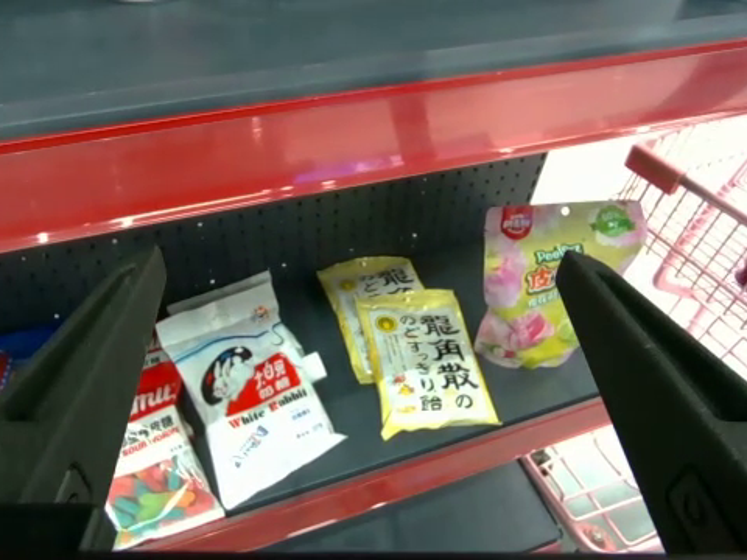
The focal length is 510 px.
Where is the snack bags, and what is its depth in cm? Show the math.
Pixel: (428, 358)
Edges: (374, 371), (473, 352)
Size in pixels = sqrt((473 - 374)**2 + (371 - 352)**2) = 101 px
Actual size ~ 12.0 cm
Distance = focal length * actual size / size in pixels = 510 * 12.0 / 101 = 60.6 cm
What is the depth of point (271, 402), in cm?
52.7
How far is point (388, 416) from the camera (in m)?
0.536
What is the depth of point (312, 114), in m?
0.208
